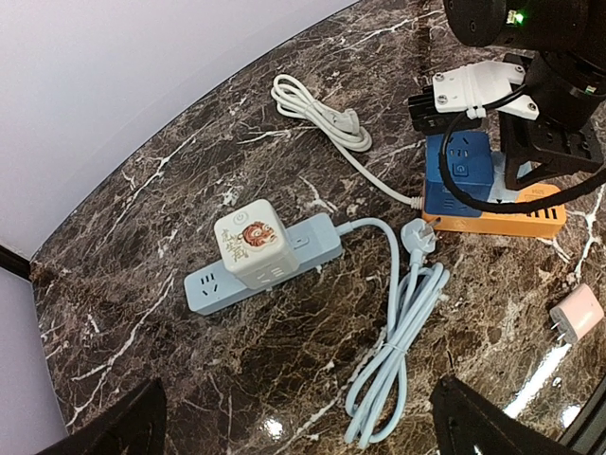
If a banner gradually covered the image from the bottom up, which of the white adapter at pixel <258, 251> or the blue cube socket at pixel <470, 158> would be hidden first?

The white adapter

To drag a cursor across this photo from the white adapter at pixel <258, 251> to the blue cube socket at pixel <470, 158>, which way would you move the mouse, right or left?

Right

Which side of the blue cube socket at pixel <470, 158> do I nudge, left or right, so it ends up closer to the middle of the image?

Right

